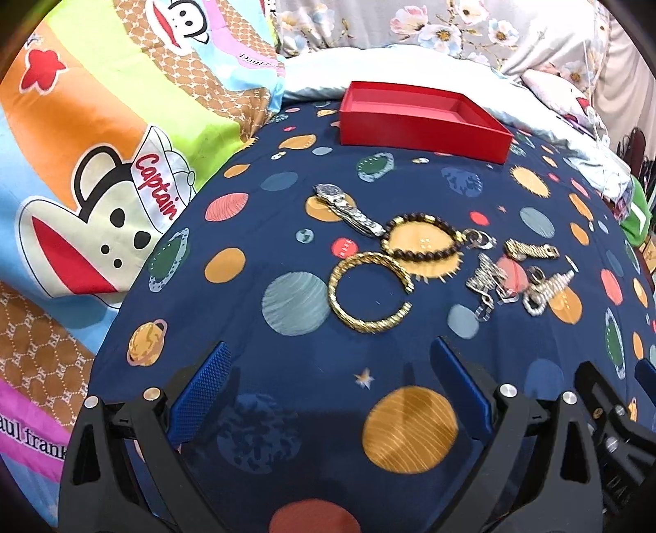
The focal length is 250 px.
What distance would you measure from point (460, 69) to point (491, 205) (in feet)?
3.323

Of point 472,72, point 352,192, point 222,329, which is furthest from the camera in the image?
point 472,72

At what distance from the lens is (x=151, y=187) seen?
0.722 ft

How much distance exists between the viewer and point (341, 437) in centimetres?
11.4

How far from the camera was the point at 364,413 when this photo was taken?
12.2cm

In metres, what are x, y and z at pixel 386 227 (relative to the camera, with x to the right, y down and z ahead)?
(0.048, -0.032, 0.203)

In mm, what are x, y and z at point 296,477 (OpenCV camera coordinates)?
(-17, 113, 100)

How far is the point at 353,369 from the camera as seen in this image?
0.457ft

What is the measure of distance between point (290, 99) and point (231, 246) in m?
0.428

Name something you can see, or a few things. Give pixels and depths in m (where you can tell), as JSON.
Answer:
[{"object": "empty red box", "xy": [422, 121], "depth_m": 0.259}, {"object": "gold cuff bangle", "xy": [371, 291]}, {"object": "silver watch", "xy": [349, 209], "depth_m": 0.220}, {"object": "cartoon monkey blanket", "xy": [102, 163]}, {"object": "gold link bracelet", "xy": [531, 249]}, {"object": "navy planet-print cloth", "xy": [286, 229], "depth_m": 0.212}]

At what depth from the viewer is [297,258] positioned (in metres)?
0.193

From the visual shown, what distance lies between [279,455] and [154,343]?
120mm

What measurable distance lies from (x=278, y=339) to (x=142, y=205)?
21.4 cm

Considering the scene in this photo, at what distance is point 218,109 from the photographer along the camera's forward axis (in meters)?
0.326

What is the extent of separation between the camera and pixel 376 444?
0.110m

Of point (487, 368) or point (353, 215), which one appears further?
point (353, 215)

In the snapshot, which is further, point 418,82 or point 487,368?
point 418,82

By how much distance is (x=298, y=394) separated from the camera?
0.131 m
